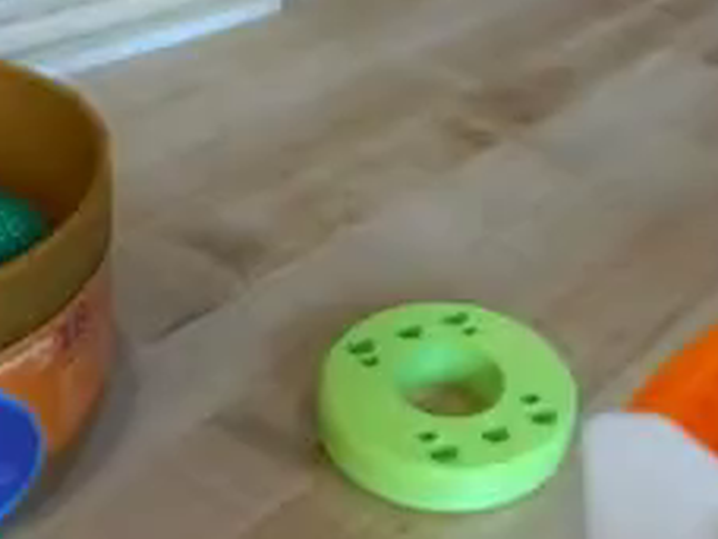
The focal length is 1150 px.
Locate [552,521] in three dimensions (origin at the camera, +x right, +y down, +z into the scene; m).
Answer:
(0.063, 0.082, 0.367)

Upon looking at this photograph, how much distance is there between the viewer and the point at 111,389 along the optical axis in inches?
16.23

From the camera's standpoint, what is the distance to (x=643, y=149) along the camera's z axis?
1.853ft

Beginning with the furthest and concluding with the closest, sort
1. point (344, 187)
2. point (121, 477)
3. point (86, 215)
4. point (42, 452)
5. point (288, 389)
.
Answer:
point (344, 187)
point (288, 389)
point (121, 477)
point (42, 452)
point (86, 215)

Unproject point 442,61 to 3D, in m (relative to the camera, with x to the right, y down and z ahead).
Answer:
(0.047, -0.114, 0.629)

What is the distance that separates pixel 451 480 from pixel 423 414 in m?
0.027

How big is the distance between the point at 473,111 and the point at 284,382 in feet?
0.734

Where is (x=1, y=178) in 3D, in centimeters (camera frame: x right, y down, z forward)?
(-11.7, -3.0, 40.4)

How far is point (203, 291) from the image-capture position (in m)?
0.458

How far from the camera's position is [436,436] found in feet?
1.211

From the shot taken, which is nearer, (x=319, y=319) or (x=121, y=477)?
(x=121, y=477)

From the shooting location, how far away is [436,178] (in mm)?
532

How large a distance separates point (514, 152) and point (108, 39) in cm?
21.4

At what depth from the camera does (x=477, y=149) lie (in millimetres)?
556

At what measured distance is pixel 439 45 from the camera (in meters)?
0.647

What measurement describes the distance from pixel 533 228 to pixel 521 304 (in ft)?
0.179

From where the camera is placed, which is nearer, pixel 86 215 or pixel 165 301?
pixel 86 215

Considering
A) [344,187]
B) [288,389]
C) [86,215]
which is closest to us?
[86,215]

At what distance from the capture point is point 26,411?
0.332 m

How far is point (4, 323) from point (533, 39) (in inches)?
16.71

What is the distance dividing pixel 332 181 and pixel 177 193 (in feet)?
0.221

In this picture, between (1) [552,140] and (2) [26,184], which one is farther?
(1) [552,140]

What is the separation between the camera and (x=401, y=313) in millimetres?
420
